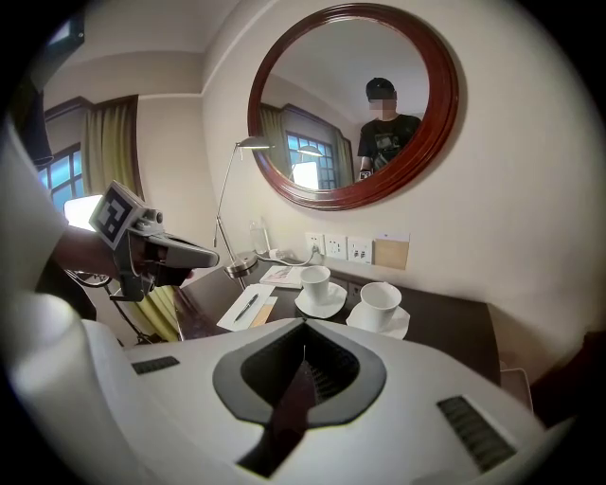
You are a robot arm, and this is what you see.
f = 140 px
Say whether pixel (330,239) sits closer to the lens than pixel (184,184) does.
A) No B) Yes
B)
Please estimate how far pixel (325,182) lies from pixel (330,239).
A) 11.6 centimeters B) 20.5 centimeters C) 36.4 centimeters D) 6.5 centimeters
B)
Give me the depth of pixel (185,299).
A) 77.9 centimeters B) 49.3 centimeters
B)
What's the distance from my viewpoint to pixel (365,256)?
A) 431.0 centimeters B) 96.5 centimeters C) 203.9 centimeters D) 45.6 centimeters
D)
